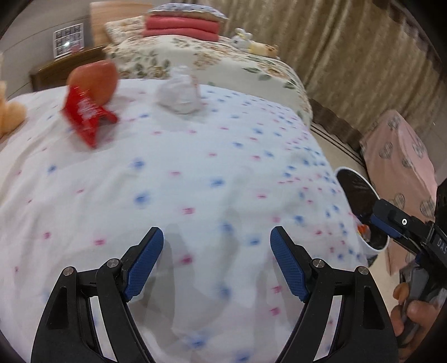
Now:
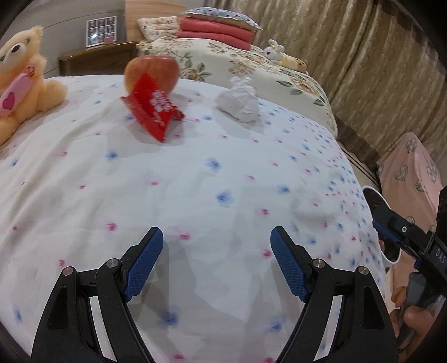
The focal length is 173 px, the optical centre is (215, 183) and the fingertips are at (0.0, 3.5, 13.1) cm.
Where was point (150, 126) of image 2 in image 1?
[83, 135]
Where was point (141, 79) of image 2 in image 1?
[71, 90]
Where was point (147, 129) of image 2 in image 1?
[83, 137]
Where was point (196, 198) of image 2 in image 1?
[114, 202]
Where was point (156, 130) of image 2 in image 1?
[87, 137]
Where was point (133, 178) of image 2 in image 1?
[65, 188]
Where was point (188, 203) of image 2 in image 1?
[107, 208]
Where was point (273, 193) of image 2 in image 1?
[204, 188]
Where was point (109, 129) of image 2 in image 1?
[54, 142]
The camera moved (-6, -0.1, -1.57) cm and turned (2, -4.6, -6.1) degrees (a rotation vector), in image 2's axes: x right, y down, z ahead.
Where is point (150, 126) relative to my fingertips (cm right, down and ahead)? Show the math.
Same point in image 1: (83, 135)
Lens distortion: too large to triangulate
Depth by eye ≈ 18.2 cm
Right of the camera ≈ -7.5 cm
Down from the camera ≈ -6.6 cm
Offset = (right, down, depth) − fingertips = (-7.5, -6.6, 18.2) − (0.0, 3.5, 13.1) = (-7.5, -10.1, 5.1) cm
Would closing now pinch that exact spot? no
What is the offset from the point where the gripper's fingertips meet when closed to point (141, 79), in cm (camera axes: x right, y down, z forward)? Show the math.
Same point in image 1: (71, 90)
Lens distortion: too large to triangulate
Depth by eye ≈ 15.2 cm
Right of the camera ≈ -8.1 cm
Down from the camera ≈ -11.5 cm
Offset = (right, down, depth) − fingertips = (-8.1, -11.5, 15.2) − (0.0, 3.5, 13.1) = (-8.1, -15.0, 2.1) cm
Would closing now pinch that exact spot? no
